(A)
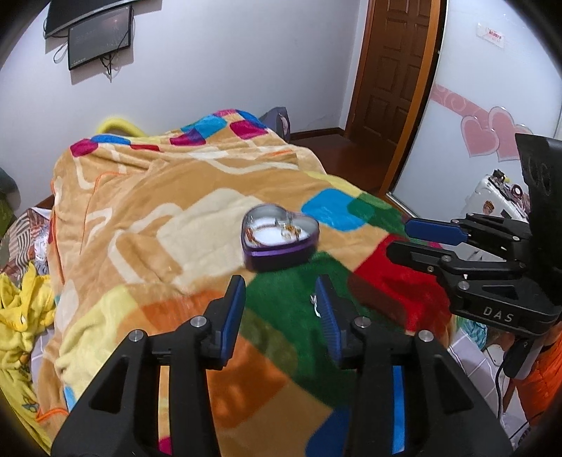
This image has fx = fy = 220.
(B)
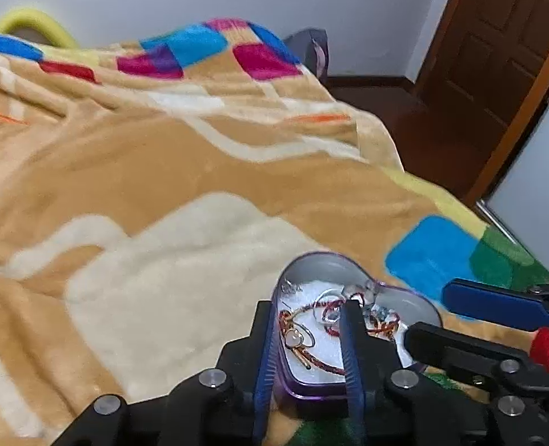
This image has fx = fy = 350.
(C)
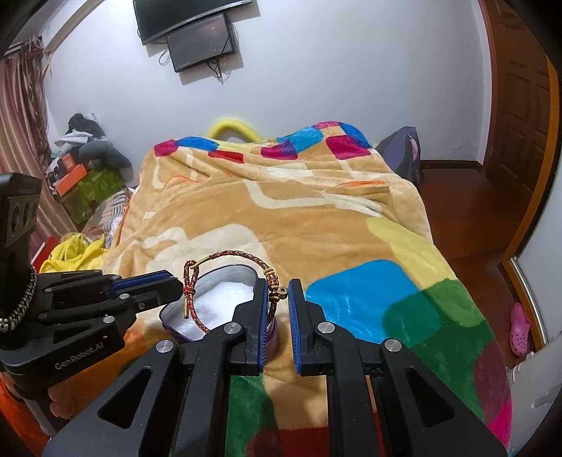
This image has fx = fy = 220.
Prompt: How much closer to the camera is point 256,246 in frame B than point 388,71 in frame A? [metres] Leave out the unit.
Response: 1.090

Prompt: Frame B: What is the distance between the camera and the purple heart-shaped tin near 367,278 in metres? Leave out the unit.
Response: 0.211

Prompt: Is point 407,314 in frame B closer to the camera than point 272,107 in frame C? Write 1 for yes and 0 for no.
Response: 1

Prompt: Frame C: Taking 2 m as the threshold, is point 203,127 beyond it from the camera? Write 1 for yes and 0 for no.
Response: 0

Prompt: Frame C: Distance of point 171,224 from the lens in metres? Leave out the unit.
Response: 0.326

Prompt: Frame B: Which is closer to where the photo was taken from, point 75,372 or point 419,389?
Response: point 419,389

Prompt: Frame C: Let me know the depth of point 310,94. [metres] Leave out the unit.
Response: 1.116

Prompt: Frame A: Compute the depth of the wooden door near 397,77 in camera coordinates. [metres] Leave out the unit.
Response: 1.312

